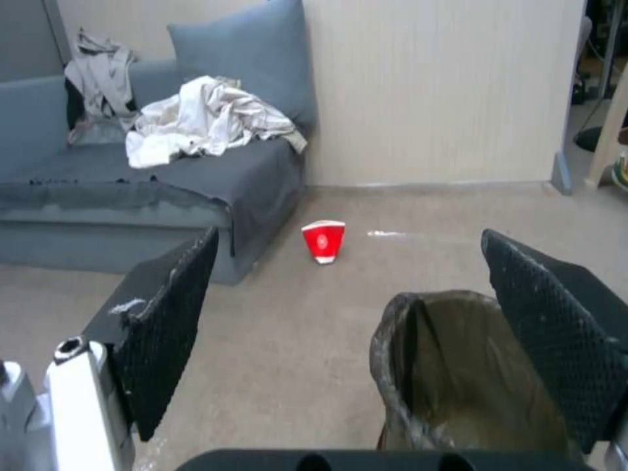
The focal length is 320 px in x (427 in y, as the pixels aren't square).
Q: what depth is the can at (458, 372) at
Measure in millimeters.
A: Maybe 549 mm.
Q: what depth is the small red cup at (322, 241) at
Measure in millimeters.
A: Maybe 1112 mm.
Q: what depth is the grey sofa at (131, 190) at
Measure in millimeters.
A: Maybe 1044 mm.
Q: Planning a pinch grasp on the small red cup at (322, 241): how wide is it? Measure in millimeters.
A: About 130 mm across.
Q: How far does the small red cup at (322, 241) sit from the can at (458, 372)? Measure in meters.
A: Straight line: 0.626 m.
